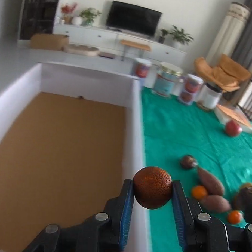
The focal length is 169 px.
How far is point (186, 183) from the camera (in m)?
0.37
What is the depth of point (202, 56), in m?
2.69
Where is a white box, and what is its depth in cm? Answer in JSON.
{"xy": [135, 130], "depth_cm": 28.7}
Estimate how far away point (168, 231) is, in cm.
27.0
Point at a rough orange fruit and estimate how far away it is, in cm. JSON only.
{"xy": [152, 191], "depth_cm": 11.8}
